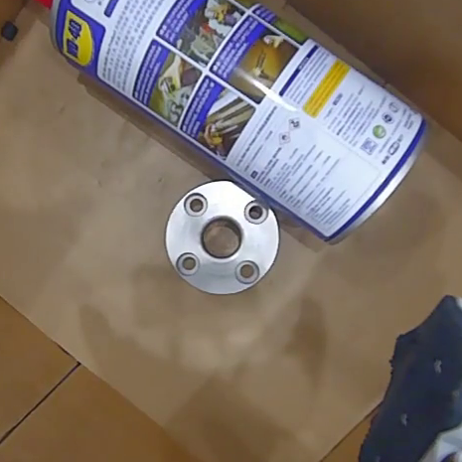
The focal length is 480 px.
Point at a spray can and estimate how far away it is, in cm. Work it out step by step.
Position in the image: (219, 74)
Edges: (162, 126), (244, 4)
Size in the image = √((244 − 162)² + (126 − 4)²) = 147 px
True size ≈ 5.8 cm
Depth = focal length × true size / size in the image = 480 × 5.8 / 147 = 18.9 cm
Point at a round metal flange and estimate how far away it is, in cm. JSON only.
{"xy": [219, 239], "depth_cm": 26.1}
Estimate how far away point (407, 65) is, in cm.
20.9
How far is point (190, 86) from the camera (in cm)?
19.1
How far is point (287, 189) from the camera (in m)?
0.199
